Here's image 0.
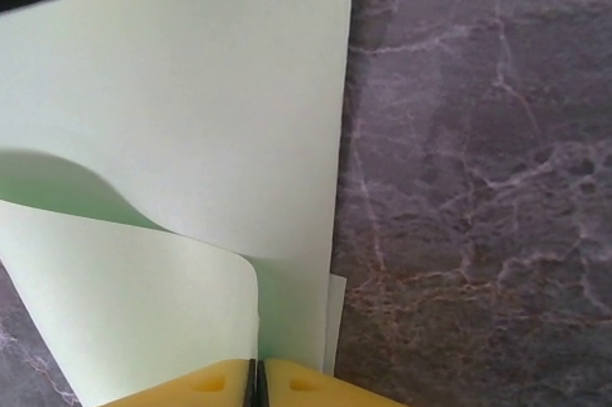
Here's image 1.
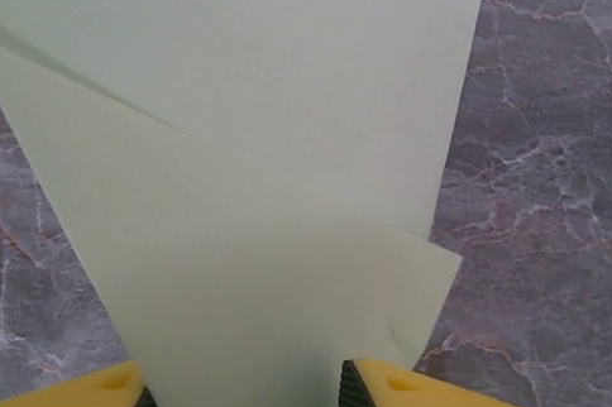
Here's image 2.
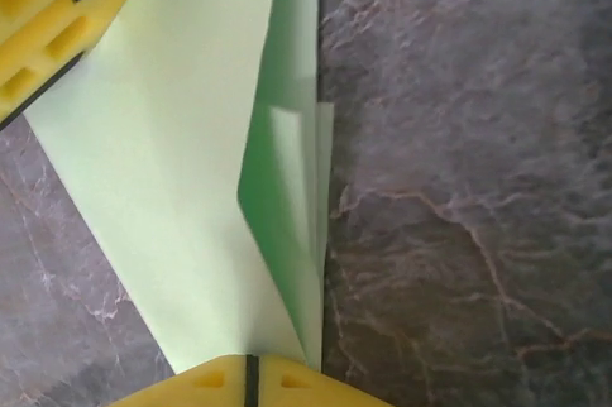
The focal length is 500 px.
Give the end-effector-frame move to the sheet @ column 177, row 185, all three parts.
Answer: 1.6 cm left; 3.3 cm up; 1.7 cm forward
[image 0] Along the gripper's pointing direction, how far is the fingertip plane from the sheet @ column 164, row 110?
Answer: 2.2 cm
